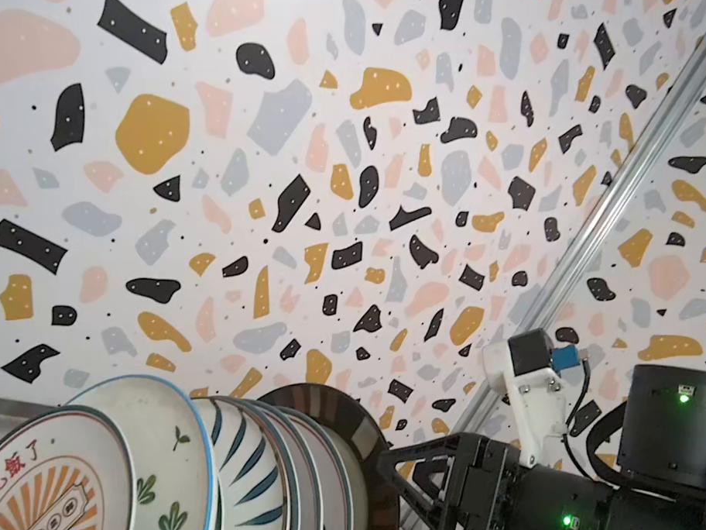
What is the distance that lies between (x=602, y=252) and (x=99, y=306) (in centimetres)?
73.2

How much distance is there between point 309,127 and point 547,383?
0.34 m

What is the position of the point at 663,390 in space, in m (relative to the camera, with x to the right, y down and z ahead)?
(0.170, 0.066, 0.280)

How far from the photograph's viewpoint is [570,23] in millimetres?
705

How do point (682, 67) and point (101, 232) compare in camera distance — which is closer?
point (101, 232)

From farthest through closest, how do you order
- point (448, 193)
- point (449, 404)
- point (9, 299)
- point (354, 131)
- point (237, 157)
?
point (449, 404)
point (448, 193)
point (354, 131)
point (237, 157)
point (9, 299)

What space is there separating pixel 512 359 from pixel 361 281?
0.32 metres

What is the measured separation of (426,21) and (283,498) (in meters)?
0.48

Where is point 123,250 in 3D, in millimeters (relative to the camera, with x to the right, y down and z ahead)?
(-216, -8, 497)

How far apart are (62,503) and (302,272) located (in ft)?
1.16

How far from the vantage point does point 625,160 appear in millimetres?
856

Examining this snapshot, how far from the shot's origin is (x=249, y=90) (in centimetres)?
51.6

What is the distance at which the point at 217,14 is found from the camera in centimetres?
48.2

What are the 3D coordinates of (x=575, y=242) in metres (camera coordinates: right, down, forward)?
(0.355, -0.025, 0.854)

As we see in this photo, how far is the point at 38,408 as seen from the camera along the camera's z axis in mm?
393

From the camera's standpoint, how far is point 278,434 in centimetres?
36.0

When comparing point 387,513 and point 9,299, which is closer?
point 387,513

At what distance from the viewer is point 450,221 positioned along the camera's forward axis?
70.6cm

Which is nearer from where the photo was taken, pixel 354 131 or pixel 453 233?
pixel 354 131

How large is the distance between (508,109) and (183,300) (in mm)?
454

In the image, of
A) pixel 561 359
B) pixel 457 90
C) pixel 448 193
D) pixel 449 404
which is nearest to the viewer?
pixel 561 359

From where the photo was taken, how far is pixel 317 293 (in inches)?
24.79

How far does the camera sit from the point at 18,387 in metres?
0.48
